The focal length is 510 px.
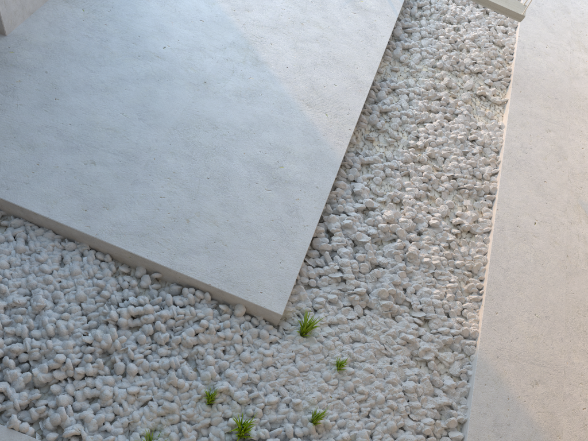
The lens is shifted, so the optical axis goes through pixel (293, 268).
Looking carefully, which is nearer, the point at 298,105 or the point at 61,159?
the point at 61,159

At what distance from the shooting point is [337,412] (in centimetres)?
190

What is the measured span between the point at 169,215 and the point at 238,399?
2.58 ft

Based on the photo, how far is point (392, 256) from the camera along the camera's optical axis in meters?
2.32

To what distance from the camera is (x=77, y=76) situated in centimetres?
230

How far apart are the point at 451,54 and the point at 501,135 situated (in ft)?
2.25

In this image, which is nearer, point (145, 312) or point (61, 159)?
point (145, 312)

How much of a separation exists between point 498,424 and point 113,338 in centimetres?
150

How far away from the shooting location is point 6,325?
1753mm

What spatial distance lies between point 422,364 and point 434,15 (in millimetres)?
2549

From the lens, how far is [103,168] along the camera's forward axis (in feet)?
6.84

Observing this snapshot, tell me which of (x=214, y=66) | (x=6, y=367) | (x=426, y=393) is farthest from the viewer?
(x=214, y=66)

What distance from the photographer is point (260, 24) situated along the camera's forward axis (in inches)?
110

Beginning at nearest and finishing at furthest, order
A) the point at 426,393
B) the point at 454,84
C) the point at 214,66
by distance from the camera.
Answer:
1. the point at 426,393
2. the point at 214,66
3. the point at 454,84

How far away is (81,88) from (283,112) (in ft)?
3.05

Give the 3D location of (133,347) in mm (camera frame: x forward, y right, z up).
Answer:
(1813, -574, -281)

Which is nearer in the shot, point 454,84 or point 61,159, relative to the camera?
point 61,159

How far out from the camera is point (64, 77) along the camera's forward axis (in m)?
2.28

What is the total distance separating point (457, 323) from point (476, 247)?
458 mm

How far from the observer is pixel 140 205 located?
2039mm

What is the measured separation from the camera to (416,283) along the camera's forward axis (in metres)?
2.27

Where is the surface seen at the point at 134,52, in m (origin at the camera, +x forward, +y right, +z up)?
(2.46, -0.78, 1.05)

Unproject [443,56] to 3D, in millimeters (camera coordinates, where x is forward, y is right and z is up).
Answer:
(3217, 949, 1344)
